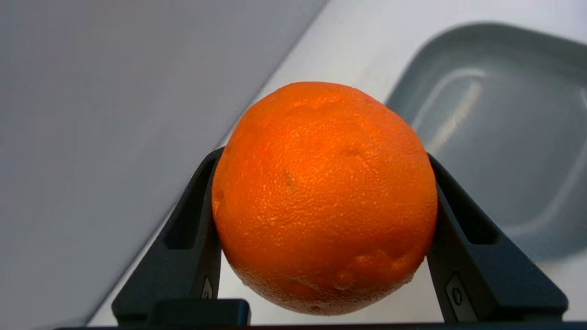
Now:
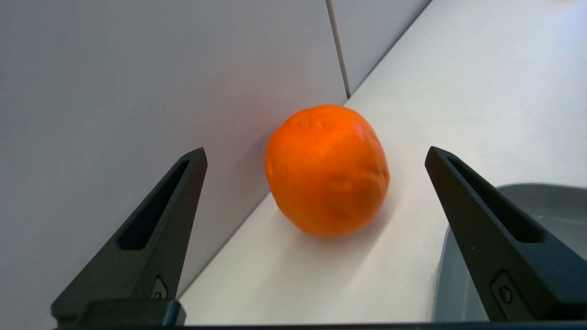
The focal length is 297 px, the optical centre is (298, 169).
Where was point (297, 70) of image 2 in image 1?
out of view
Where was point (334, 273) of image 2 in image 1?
hidden
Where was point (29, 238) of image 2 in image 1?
[113, 86]
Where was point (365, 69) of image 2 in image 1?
out of view
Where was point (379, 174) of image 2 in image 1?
moved
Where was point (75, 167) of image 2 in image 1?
[139, 22]
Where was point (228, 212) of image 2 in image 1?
[257, 71]
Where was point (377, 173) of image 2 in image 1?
moved
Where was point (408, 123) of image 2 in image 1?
out of view
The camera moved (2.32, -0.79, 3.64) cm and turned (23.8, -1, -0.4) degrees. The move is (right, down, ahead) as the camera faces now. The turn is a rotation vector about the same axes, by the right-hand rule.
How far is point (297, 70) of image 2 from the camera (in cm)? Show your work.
Same point in image 1: out of view, so can't triangulate
Depth: about 21.9 cm
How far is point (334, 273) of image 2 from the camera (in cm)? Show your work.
Same point in image 1: hidden, so can't triangulate
Depth: about 18.9 cm
